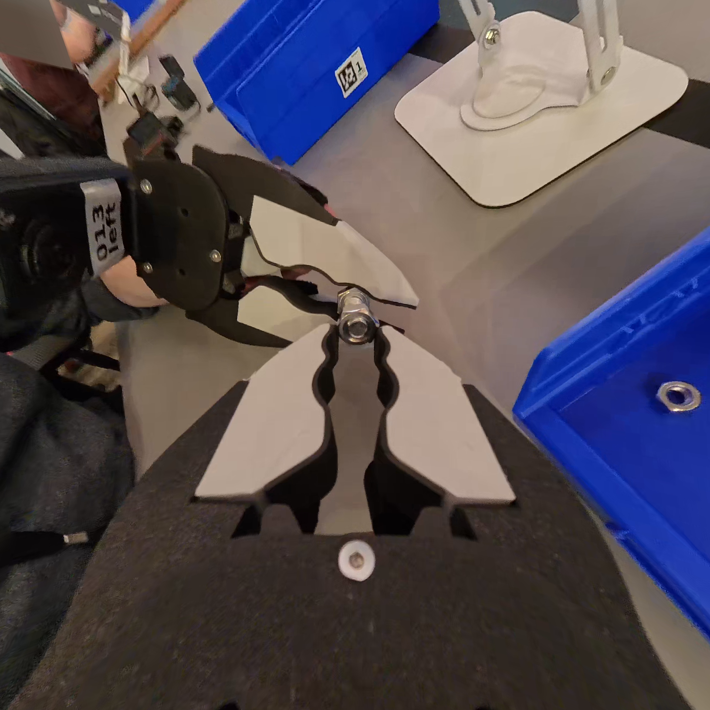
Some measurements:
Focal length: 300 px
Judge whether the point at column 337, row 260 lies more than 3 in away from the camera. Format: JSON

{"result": true}

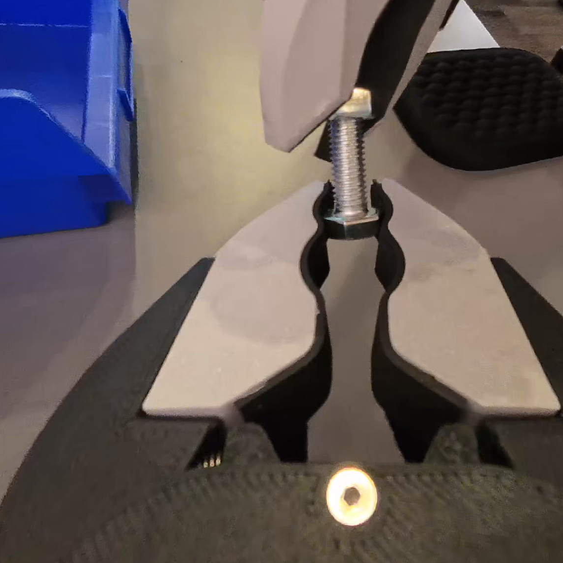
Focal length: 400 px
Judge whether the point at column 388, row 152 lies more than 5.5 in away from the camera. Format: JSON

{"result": true}

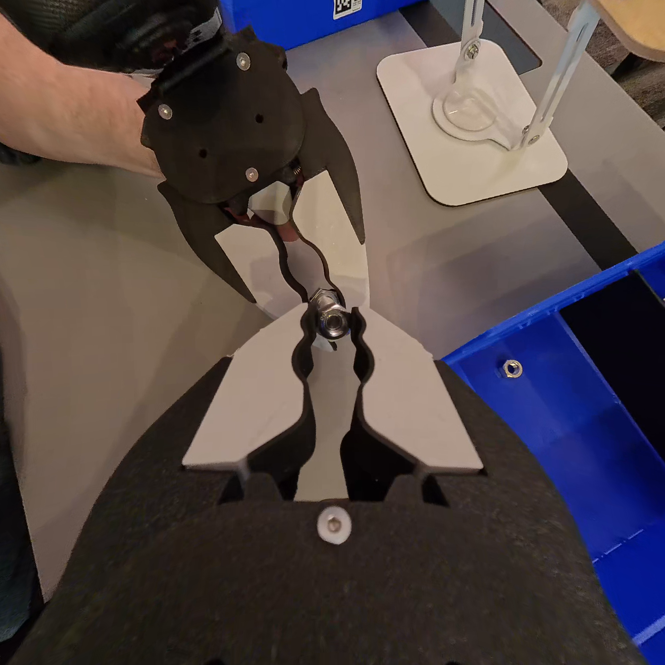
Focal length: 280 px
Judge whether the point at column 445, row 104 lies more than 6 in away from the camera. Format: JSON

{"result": true}

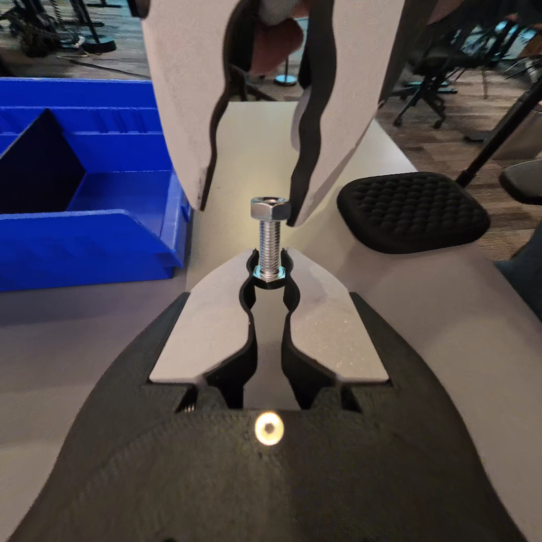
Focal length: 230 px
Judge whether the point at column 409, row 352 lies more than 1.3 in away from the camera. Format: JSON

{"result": true}

